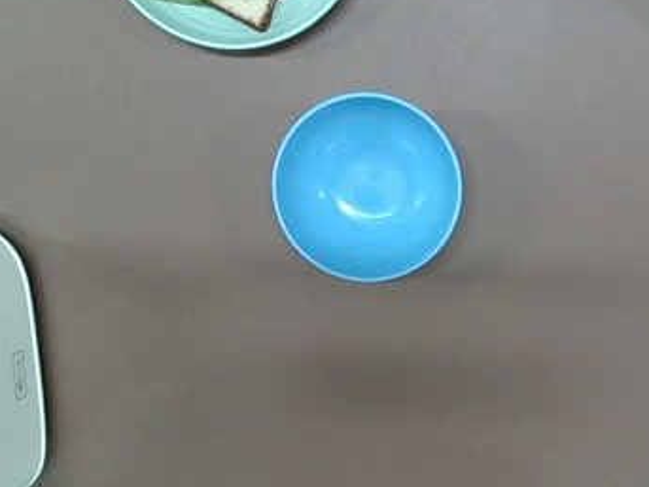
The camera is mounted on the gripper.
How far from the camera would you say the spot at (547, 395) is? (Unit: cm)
approximately 57.9 centimeters
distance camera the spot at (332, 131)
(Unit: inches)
approximately 21.3 inches
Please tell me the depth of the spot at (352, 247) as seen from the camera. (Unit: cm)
approximately 55.8 centimeters
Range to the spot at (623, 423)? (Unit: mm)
approximately 573 millimeters
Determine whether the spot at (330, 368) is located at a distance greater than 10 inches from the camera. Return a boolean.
true
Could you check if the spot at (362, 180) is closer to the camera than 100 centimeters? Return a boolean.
true
